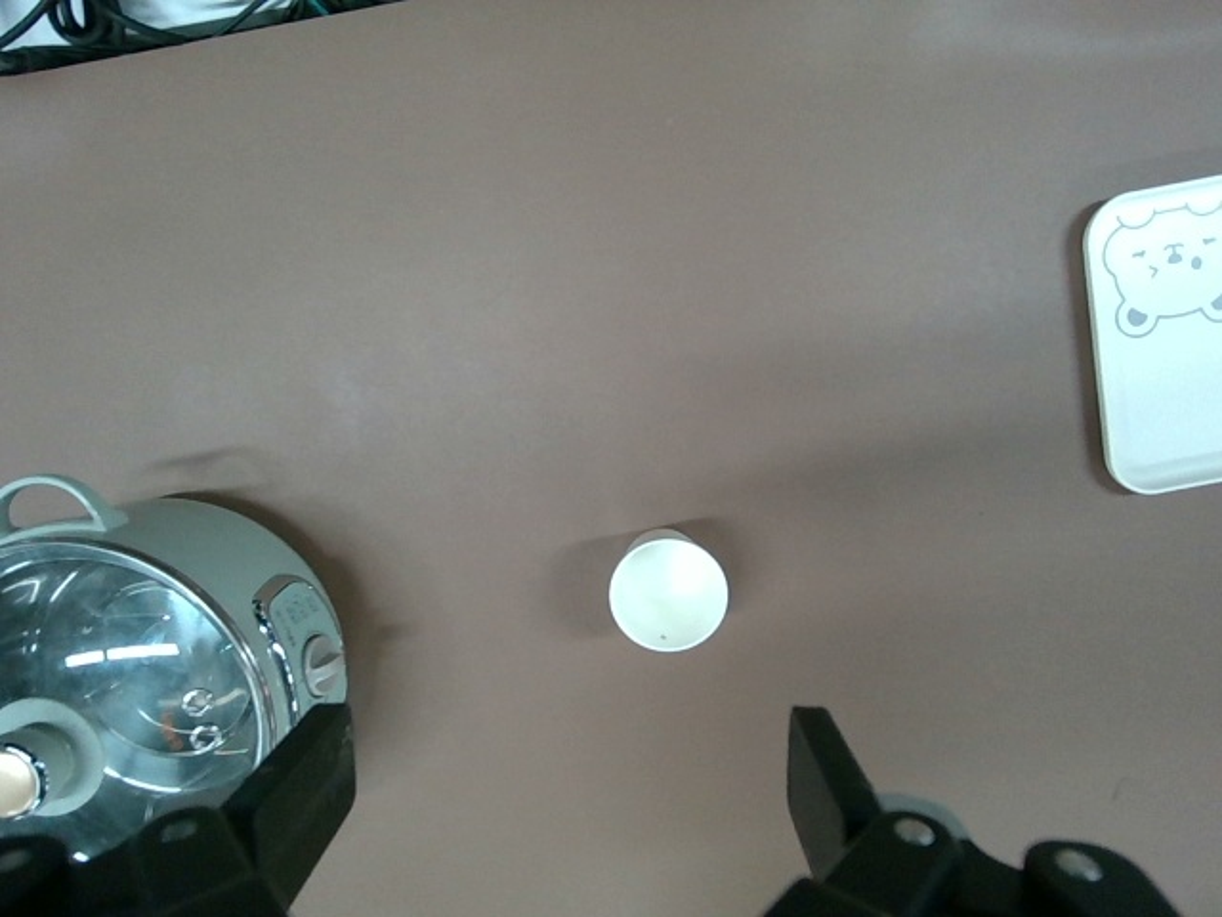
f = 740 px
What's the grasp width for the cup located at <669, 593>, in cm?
8 centimetres
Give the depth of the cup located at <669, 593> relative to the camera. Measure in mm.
489 millimetres
